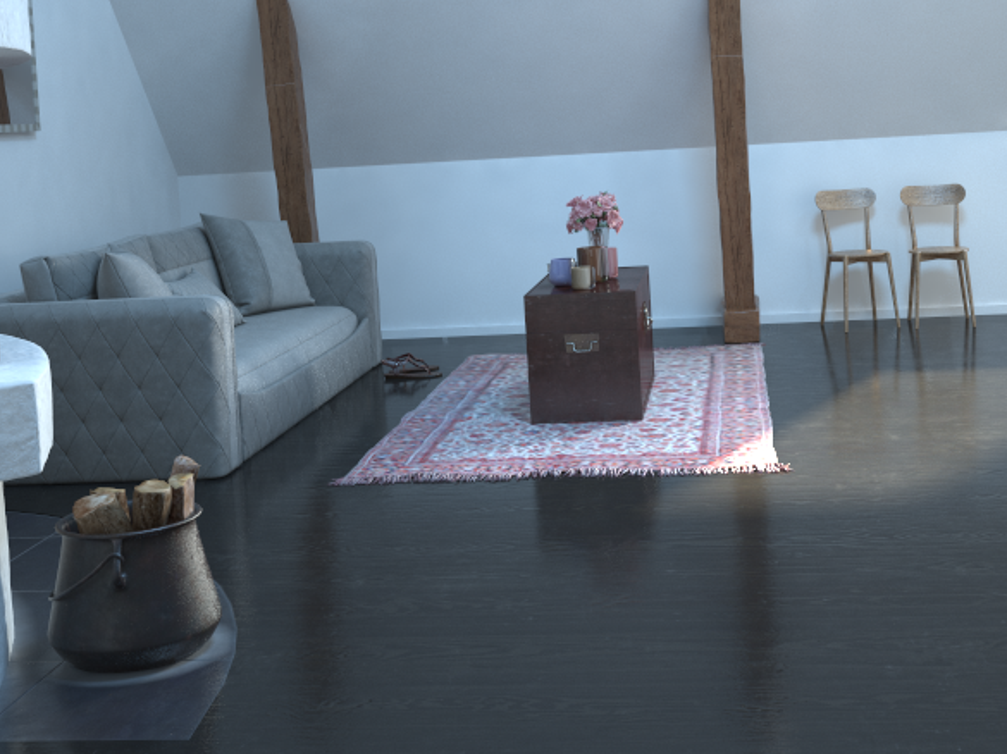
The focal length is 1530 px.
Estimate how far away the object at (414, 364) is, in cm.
718.3
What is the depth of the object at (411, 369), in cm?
702.3
